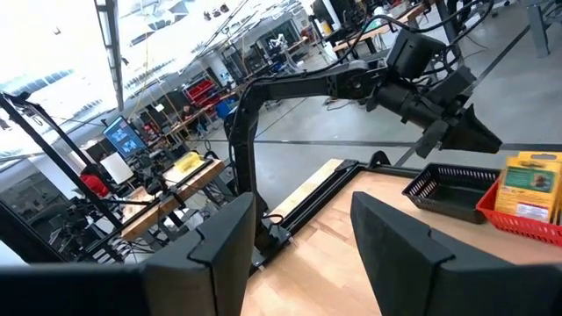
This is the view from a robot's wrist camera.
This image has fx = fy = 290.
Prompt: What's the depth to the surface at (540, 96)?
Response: 223.3 centimeters.

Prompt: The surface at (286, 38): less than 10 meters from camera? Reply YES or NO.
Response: YES.

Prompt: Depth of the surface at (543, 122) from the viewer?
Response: 198.3 centimeters.

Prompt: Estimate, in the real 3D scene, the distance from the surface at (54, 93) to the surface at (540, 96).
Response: 562.6 centimeters.

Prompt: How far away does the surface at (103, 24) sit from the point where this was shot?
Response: 320.3 centimeters.

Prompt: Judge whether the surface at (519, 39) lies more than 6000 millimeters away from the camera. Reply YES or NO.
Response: NO.

